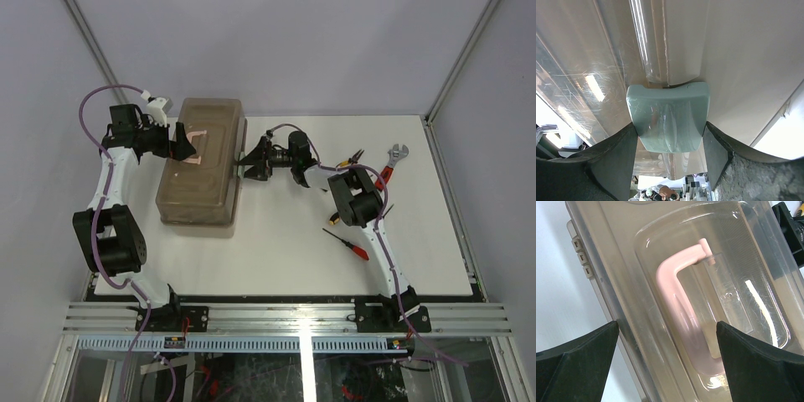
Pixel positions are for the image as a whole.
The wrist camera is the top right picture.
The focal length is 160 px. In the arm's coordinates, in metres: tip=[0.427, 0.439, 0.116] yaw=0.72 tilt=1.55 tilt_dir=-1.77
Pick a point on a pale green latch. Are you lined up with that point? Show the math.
Pale green latch: pixel (670, 114)
Spot straight below the gripper: (788, 118)
Error right in the image ~ -0.008 m
Error up in the image ~ 0.032 m
Image right, in the arm's axes = (cos(yaw), sin(yaw)) = (cos(0.72), sin(0.72)) = (0.752, 0.659)
Image up, in the arm's axes = (-sin(yaw), cos(yaw)) = (-0.659, 0.752)
Move = error right * image right + error up * image up = -0.008 * (0.752, 0.659) + 0.032 * (-0.659, 0.752) = (-0.027, 0.019) m
New position = tip + move = (0.427, 0.439) + (-0.027, 0.019) = (0.400, 0.458) m
Length of the move = sqrt((-0.027)**2 + 0.019**2) = 0.033 m
Lined up (within 0.02 m)? 0.033 >= 0.02, so no
